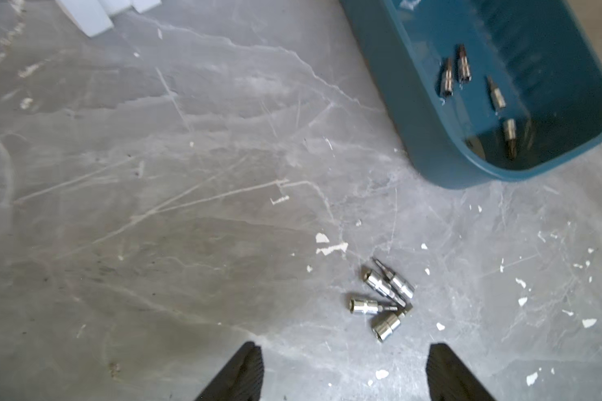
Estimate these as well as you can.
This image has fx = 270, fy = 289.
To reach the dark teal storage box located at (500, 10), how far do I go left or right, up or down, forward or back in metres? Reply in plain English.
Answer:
Go 0.152m to the right, 0.125m up and 0.248m forward.
